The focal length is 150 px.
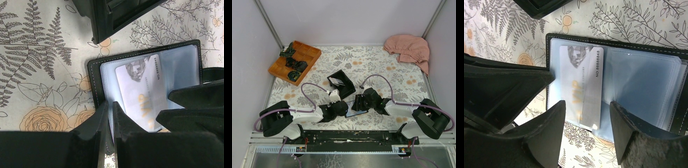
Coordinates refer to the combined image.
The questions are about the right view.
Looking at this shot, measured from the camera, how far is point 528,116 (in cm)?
25.1

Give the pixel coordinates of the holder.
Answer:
(537,5)

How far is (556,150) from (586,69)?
0.081 m

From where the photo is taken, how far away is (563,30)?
17.3cm

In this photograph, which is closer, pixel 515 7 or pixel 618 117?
pixel 618 117

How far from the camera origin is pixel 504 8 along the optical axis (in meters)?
0.229

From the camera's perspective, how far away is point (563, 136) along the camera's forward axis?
0.692 feet

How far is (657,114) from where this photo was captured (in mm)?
119

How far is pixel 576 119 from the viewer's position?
0.572 ft

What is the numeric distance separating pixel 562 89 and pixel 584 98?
32 mm

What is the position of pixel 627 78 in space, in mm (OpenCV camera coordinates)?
(46, -4, 130)

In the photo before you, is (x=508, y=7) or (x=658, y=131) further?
(x=508, y=7)

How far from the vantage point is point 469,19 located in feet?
0.988

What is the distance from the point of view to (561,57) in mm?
168

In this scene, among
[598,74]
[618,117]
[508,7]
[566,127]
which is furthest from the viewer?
[508,7]

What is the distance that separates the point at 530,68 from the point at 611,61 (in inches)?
3.55

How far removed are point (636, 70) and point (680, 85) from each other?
3.5 cm

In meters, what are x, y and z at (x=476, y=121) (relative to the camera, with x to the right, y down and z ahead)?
(-0.087, 0.033, 0.139)
